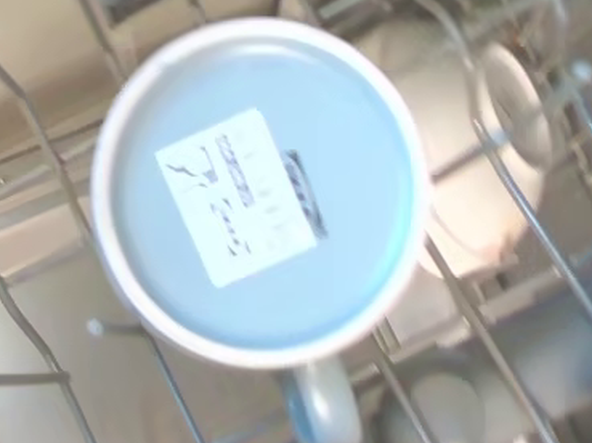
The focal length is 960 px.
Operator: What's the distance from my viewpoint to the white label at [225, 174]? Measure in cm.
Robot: 21.4 centimetres.
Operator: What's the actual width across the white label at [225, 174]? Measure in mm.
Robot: About 25 millimetres, judging by the image.
